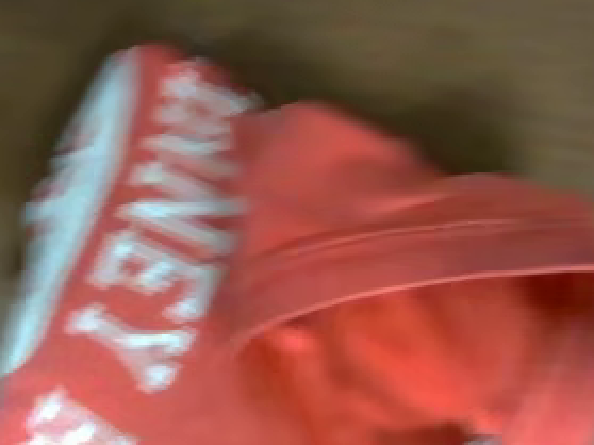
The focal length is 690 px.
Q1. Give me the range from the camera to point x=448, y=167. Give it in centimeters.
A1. 27.5 cm.

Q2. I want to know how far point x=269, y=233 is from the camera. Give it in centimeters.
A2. 21.9 cm.

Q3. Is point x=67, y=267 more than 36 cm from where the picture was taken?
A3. No.

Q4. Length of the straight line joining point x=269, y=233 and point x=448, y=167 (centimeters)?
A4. 9.2 cm.

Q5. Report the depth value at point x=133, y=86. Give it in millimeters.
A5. 269 mm.

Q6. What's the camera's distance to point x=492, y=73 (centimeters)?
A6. 27.3 cm.

